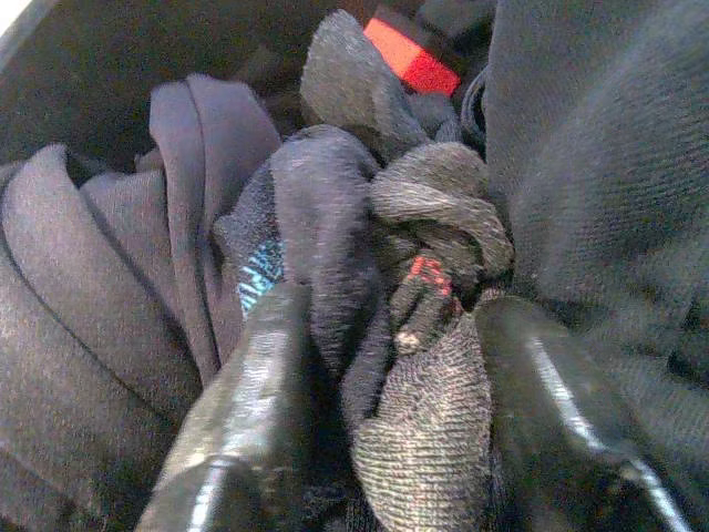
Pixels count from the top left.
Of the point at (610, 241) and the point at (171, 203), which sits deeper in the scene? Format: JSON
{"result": "point at (171, 203)"}
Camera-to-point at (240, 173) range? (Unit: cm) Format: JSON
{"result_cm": 12.5}
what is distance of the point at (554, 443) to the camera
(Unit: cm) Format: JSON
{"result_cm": 6.3}
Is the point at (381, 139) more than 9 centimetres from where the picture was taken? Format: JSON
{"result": true}
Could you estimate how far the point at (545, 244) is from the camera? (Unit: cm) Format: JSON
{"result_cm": 9.4}
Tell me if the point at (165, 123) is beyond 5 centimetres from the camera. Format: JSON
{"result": true}
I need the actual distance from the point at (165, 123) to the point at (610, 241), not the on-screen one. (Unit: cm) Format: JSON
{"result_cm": 11.3}
